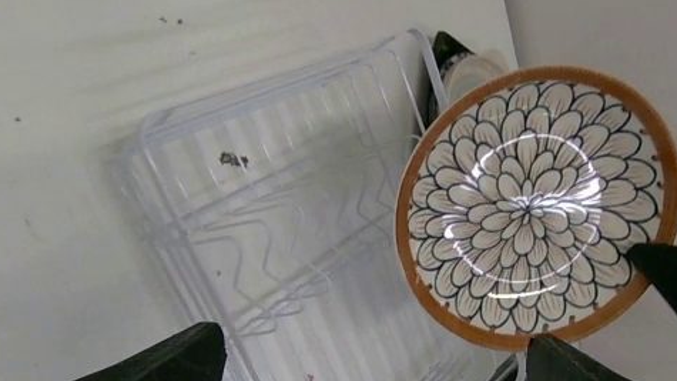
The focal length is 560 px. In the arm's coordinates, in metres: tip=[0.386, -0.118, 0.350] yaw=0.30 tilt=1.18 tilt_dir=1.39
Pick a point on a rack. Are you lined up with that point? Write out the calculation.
Rack: at (297, 298)
Going straight down, the gripper lands at: (18, 324)
Gap right in the picture ≈ 0.232 m
Gap up in the picture ≈ 0.026 m
Picture right, in the arm's axes = (cos(yaw), sin(yaw)) = (cos(0.30), sin(0.30)) = (0.955, 0.296)
Picture up, in the arm's axes = (-sin(yaw), cos(yaw)) = (-0.296, 0.955)
Move = gap right × picture right + gap up × picture up = 0.232 × (0.955, 0.296) + 0.026 × (-0.296, 0.955) = (0.214, 0.094) m
New position = tip + move = (0.386, -0.118) + (0.214, 0.094) = (0.600, -0.024) m
Distance to move = √(0.214² + 0.094²) = 0.234 m
Lined up (within 0.02 m)? 0.234 ≥ 0.02, so no
